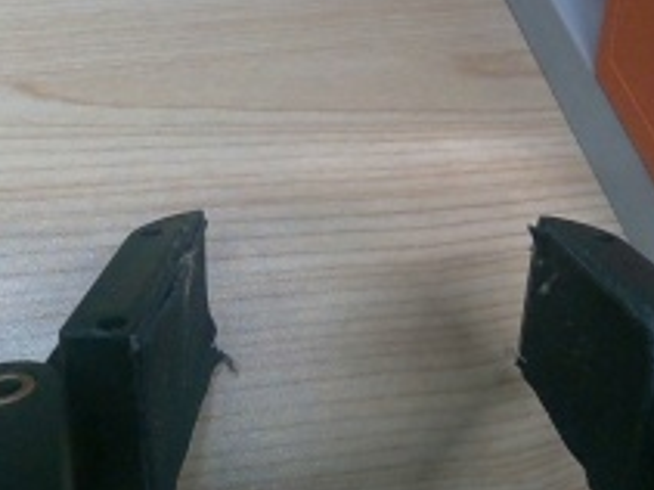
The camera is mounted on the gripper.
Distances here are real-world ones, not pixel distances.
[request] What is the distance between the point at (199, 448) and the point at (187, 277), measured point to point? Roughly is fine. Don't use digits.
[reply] twenty-nine millimetres
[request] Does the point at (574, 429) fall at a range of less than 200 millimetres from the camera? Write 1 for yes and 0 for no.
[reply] 1
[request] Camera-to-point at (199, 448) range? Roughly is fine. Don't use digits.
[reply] ninety-eight millimetres
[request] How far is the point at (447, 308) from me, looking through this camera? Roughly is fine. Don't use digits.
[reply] one hundred sixteen millimetres
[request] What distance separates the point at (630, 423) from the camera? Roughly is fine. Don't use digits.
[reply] seventy-two millimetres
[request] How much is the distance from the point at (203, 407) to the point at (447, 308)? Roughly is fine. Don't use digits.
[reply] forty-four millimetres
